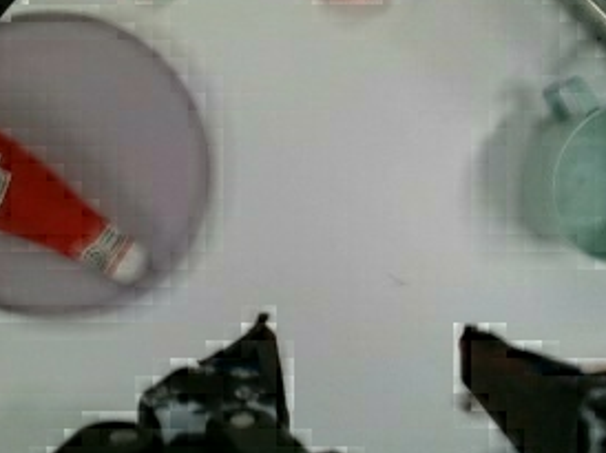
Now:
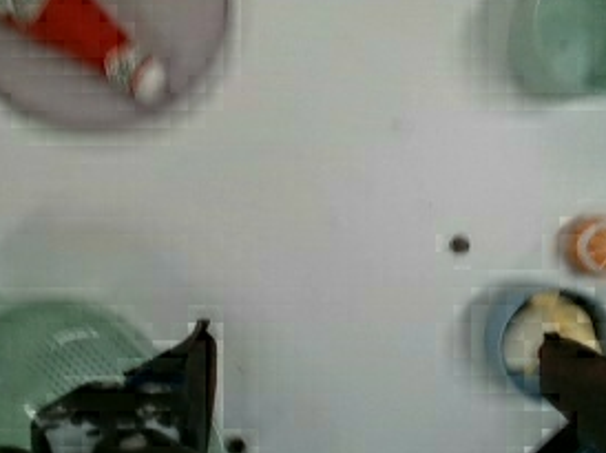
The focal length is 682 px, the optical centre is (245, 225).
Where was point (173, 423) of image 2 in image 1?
on the gripper
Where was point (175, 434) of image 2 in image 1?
on the gripper
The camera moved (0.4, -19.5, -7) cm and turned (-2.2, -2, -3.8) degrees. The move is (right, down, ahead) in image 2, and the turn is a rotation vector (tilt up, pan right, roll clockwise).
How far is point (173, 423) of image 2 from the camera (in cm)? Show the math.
Same point in image 1: it moves with the camera, so can't triangulate
Estimated depth ≈ 11.0 cm
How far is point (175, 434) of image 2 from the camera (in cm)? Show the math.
Same point in image 1: it moves with the camera, so can't triangulate
Estimated depth ≈ 10.8 cm
